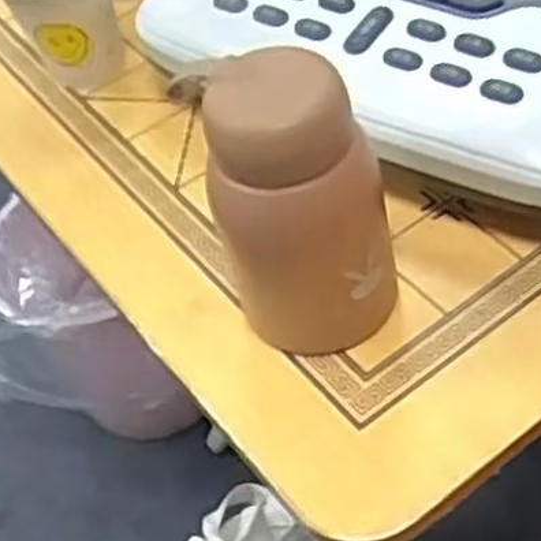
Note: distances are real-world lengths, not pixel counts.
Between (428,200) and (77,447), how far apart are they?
885 mm

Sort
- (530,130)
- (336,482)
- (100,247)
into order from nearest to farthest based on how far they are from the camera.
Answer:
(336,482)
(530,130)
(100,247)

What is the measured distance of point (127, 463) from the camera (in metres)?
1.276

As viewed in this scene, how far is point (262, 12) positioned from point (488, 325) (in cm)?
21.6

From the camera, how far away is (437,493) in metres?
0.406

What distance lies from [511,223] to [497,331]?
0.065m

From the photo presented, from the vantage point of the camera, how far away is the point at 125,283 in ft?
1.724

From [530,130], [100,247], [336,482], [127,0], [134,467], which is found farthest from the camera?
[134,467]

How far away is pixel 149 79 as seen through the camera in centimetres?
62.6

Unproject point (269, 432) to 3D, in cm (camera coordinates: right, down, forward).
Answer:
(0.0, 7.3, 44.2)

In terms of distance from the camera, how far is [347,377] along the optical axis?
0.457 m

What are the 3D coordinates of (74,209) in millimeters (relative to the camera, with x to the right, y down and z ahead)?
(-109, -34, 565)

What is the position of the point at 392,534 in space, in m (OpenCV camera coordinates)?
(0.051, 0.110, 0.402)

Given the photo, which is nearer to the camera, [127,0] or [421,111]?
[421,111]

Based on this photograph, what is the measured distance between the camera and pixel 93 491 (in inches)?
49.70

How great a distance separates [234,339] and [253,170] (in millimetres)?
126

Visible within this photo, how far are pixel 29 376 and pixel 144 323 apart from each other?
0.649 m

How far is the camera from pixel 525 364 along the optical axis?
1.447ft

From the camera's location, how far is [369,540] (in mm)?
402

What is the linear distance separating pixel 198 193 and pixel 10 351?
0.588 m

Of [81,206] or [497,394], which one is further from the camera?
[81,206]

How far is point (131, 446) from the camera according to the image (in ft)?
4.216

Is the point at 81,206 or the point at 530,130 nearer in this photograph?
the point at 530,130
